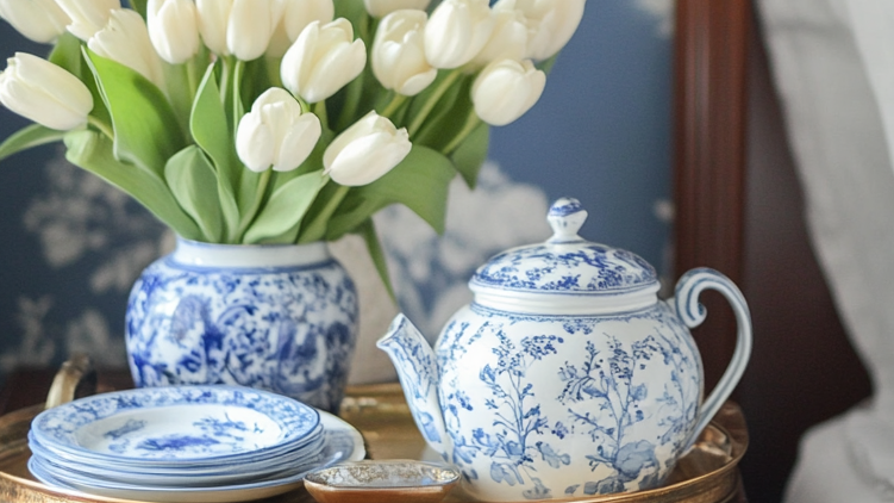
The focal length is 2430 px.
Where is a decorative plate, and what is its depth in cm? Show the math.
Location: (206, 495)
Opposite edges: (37, 478), (363, 453)
Apparent span = √((363 − 37)² + (478 − 453)²) = 327 px
Real span ≈ 20.3 cm
Distance from the camera = focal length × real span ÷ apparent span = 2430 × 20.3 ÷ 327 = 150.9 cm
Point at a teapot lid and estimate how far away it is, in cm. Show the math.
Location: (567, 272)
Opposite edges: (475, 273), (656, 273)
Apparent span = 656 − 475 = 181 px
Real span ≈ 11.3 cm
Distance from the camera = focal length × real span ÷ apparent span = 2430 × 11.3 ÷ 181 = 151.7 cm
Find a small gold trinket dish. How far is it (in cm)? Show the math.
Location: (381, 482)
Opposite edges: (304, 485), (460, 477)
Apparent span = √((460 − 304)² + (485 − 477)²) = 156 px
Real span ≈ 9.6 cm
Distance from the camera = focal length × real span ÷ apparent span = 2430 × 9.6 ÷ 156 = 149.5 cm
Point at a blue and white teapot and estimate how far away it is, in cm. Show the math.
Location: (567, 370)
Opposite edges: (406, 398), (749, 334)
Apparent span = √((749 − 406)² + (398 − 334)²) = 349 px
Real span ≈ 21.6 cm
Distance from the camera = focal length × real span ÷ apparent span = 2430 × 21.6 ÷ 349 = 150.4 cm
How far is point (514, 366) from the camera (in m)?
1.489
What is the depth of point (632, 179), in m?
2.062
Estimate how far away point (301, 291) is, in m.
1.606
